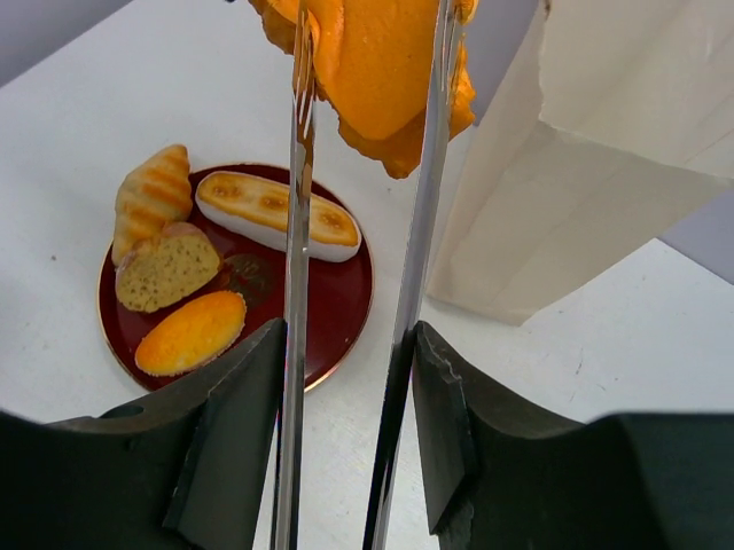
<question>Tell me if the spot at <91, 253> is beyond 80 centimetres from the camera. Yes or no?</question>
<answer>no</answer>
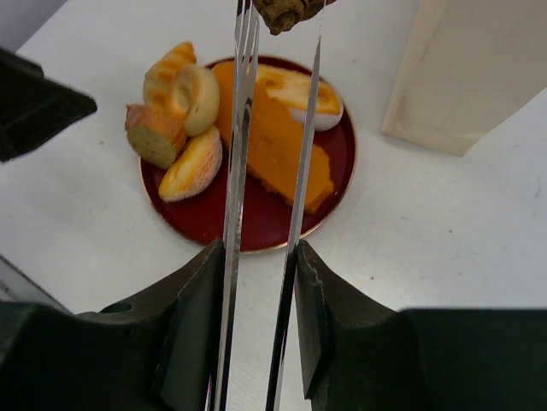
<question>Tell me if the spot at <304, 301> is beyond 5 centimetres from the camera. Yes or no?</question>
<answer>yes</answer>
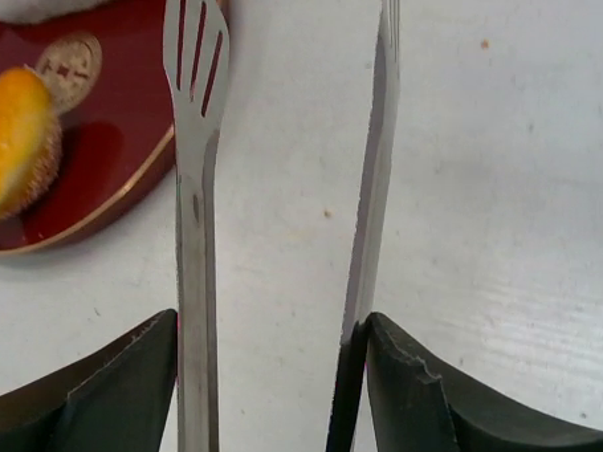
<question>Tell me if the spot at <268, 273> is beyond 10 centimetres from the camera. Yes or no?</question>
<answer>yes</answer>
